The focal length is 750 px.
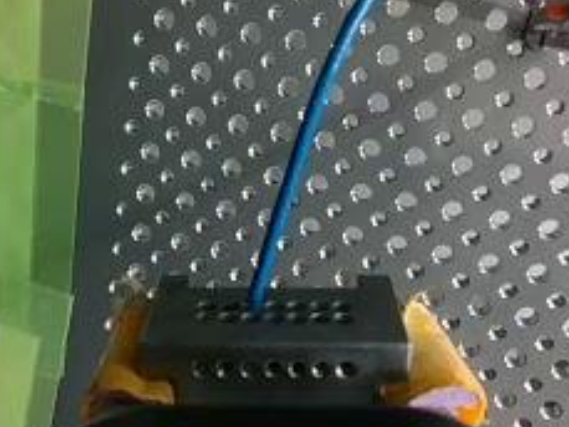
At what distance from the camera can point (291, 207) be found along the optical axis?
34.3 cm

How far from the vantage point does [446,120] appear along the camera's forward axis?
320 millimetres

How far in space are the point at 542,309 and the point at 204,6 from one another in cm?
19.8

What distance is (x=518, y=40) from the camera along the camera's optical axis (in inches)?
12.16

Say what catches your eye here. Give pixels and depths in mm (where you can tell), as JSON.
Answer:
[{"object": "grey connector block", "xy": [274, 321], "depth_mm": 130}, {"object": "blue cable", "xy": [316, 117]}]

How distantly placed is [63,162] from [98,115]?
0.099 ft

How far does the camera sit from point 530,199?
0.33 m

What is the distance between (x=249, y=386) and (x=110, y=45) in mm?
252

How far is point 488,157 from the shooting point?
0.32 meters

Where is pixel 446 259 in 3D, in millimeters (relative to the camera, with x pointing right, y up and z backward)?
(72, -21, -335)

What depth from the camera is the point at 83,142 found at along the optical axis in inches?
13.93

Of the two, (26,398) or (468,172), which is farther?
(26,398)

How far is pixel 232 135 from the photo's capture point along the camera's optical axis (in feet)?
1.11

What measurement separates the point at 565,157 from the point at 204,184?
15.7cm

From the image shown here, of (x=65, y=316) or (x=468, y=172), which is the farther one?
(x=65, y=316)

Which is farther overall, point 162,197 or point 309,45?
point 162,197

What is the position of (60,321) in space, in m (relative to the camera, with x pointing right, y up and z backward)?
(-0.114, -0.055, -0.378)

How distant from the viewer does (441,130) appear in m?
0.32
